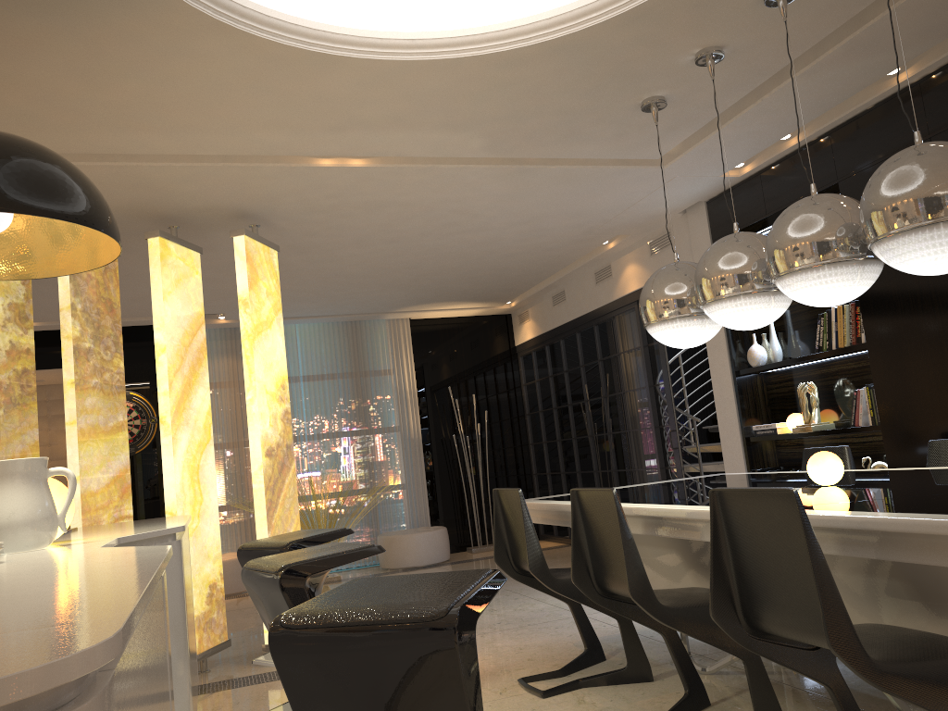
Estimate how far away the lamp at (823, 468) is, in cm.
299.5
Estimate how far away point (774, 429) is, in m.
5.45
